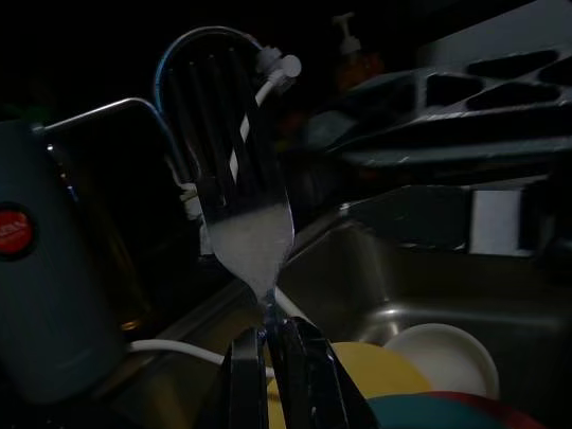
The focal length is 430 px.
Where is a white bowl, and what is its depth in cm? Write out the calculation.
Position in the image: (446, 354)
Opposite edges: (431, 383), (472, 335)
Apparent span = √((472 − 431)² + (383 − 335)²) = 63 px
Physical span ≈ 7.4 cm
Distance from the camera = focal length × physical span / apparent span = 430 × 7.4 / 63 = 50.5 cm
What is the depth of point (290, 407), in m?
0.085
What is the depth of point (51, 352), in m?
0.368
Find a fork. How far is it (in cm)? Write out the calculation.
Position in the image: (246, 209)
Opposite edges: (200, 202), (282, 179)
Apparent span = √((282 − 200)² + (202 − 179)²) = 85 px
Physical span ≈ 2.6 cm
Distance from the camera = focal length × physical span / apparent span = 430 × 2.6 / 85 = 13.2 cm
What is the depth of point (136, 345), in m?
0.446
